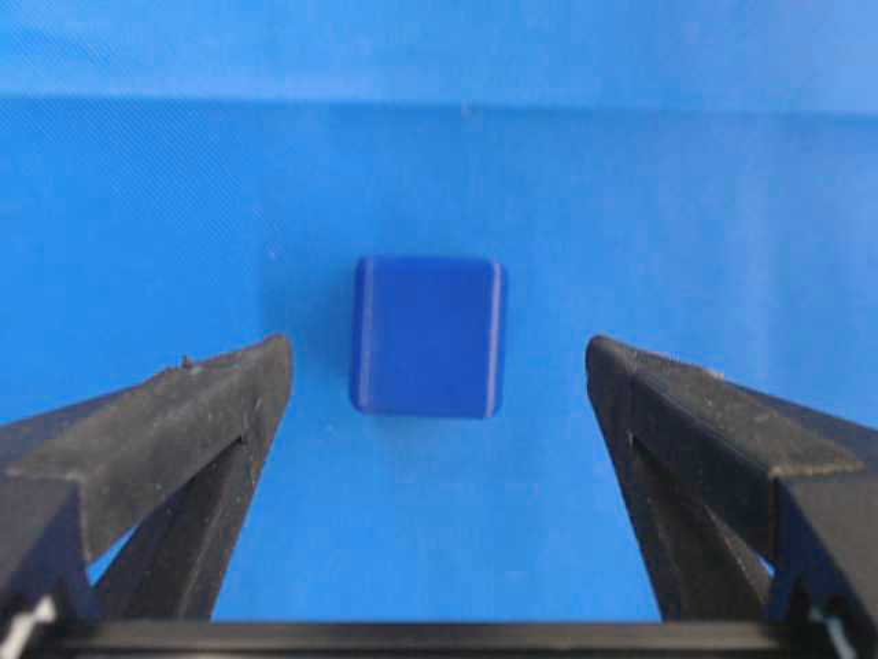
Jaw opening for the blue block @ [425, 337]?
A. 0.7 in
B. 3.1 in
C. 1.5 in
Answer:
C
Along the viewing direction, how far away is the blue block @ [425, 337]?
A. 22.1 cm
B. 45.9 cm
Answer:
A
